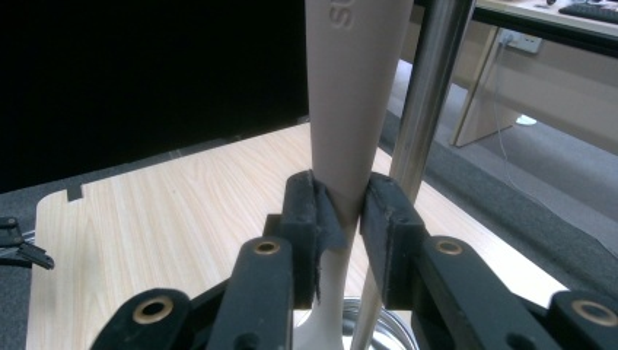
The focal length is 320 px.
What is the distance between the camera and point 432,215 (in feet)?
1.65

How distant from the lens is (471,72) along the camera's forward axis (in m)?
1.62

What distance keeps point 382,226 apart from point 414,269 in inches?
0.49

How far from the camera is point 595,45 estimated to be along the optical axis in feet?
3.04

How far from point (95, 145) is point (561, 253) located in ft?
5.50

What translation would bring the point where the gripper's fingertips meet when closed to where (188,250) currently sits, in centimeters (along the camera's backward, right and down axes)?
(-31.7, -17.1, 9.6)

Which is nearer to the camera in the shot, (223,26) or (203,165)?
(203,165)

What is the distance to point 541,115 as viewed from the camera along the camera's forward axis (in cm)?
145.6

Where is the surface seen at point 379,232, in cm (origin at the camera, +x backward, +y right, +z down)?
(-8.2, 1.8, 1.5)

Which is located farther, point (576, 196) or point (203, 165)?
point (576, 196)

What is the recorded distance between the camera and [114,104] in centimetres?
63.1

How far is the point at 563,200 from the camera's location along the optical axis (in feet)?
5.08

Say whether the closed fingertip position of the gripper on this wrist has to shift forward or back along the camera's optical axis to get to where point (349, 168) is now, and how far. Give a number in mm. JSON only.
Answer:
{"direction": "back", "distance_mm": 25}

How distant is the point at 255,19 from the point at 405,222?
697 mm

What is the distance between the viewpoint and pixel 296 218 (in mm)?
77

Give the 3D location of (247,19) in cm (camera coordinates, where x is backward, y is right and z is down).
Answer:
(-66.1, -12.9, -32.5)

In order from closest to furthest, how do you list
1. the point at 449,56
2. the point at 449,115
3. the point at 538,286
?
the point at 449,56
the point at 538,286
the point at 449,115

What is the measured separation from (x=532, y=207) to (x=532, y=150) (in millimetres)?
531

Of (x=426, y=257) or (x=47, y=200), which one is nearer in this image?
(x=426, y=257)

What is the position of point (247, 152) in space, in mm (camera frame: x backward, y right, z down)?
(-607, -117, -43)

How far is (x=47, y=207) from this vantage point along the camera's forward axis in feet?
1.57

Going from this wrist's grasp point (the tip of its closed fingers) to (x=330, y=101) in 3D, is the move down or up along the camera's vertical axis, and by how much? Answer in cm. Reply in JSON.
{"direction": "up", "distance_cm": 2.4}

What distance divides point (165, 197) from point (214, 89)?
0.31 m

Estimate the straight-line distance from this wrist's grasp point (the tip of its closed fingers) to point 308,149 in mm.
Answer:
514

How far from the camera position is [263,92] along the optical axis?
0.76 m

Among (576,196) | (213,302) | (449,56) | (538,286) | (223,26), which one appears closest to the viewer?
(213,302)

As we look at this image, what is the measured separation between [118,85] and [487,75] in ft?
5.33
